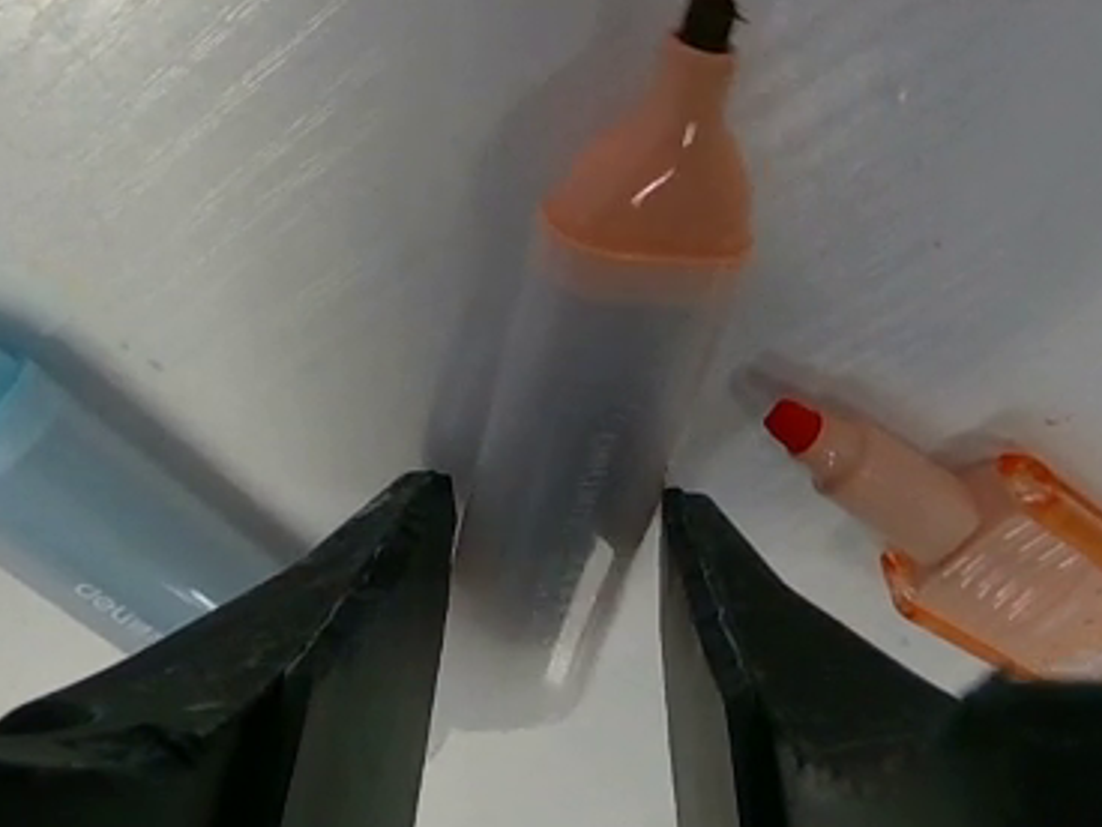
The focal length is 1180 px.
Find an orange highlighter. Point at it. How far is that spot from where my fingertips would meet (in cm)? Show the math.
Where the fingertips would meet: pixel (547, 511), depth ≈ 14.9 cm
Orange highlighter: pixel (1004, 561), depth ≈ 14.8 cm
Ahead = object depth − fingertip depth = 14.8 − 14.9 = -0.1 cm
Right of the fingertips ≈ 5.8 cm
Down from the fingertips ≈ 0.6 cm
Distance = √(ahead² + right² + down²) = √((-0.1)² + 5.8² + 0.6²) = 5.8 cm
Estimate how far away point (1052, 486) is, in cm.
14.9
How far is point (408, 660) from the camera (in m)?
0.12
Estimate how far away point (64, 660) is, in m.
0.17
